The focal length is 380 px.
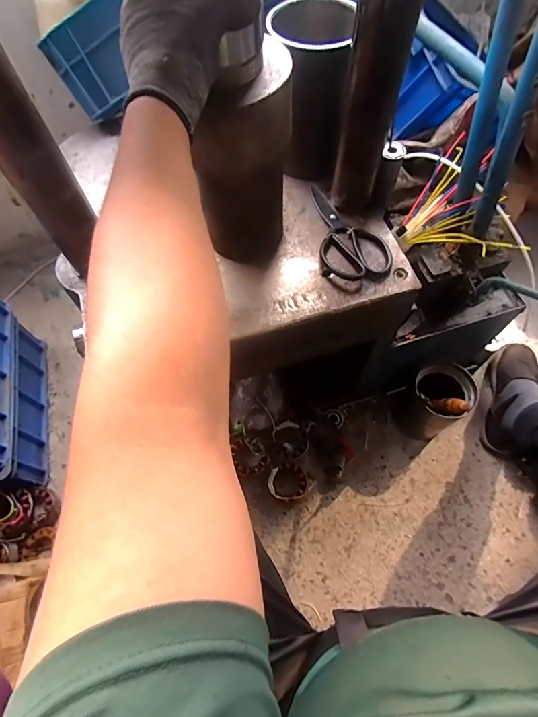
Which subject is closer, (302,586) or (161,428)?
(161,428)

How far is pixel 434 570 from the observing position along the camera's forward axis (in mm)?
758

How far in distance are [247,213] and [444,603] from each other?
79.0cm

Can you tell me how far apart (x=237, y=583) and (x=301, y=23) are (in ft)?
2.234

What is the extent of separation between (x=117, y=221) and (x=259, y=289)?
0.308 meters

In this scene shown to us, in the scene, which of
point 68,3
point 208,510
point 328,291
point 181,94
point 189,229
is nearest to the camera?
point 208,510

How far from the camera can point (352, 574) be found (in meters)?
0.760

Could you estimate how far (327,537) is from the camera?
790 mm

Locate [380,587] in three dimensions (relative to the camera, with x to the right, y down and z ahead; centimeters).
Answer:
(21.9, 44.8, 74.8)

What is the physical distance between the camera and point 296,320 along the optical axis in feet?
1.671

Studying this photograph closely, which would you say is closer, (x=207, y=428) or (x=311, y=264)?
(x=207, y=428)

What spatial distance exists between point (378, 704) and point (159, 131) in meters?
0.445

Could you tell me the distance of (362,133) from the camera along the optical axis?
488mm

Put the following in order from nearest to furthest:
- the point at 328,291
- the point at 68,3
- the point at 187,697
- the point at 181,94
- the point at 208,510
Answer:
the point at 187,697 → the point at 208,510 → the point at 181,94 → the point at 328,291 → the point at 68,3

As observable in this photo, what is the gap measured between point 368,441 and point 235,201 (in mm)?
630

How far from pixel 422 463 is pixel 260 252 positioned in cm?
61.0

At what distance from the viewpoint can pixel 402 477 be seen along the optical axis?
0.839m

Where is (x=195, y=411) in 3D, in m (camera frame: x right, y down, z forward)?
(-0.036, 0.026, 0.188)

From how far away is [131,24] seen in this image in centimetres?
30.8

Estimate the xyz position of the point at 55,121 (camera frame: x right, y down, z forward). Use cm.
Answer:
(-49.5, -54.9, 88.5)

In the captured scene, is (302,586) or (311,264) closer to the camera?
(311,264)

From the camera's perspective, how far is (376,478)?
836mm

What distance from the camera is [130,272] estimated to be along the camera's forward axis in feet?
0.664
